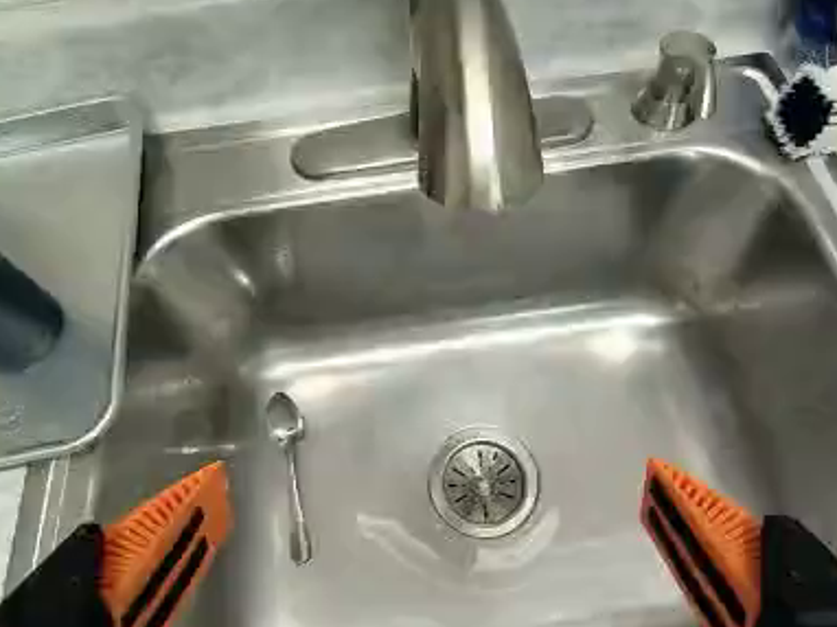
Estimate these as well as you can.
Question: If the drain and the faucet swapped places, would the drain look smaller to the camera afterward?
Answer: no

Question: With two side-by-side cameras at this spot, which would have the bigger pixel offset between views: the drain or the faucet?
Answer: the faucet

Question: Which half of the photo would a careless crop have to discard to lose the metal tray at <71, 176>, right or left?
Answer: left

